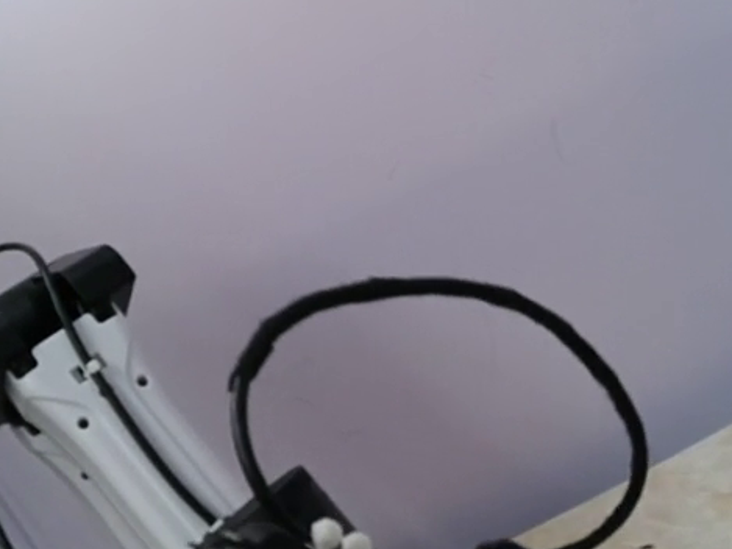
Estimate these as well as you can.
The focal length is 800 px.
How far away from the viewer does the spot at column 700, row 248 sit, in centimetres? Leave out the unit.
68.2
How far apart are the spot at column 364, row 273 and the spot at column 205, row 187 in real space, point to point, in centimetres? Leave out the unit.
14.7
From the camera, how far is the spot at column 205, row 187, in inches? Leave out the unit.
24.5
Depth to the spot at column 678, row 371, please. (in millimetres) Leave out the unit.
711
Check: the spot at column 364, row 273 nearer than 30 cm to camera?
no
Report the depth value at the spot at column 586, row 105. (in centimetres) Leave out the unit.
63.7
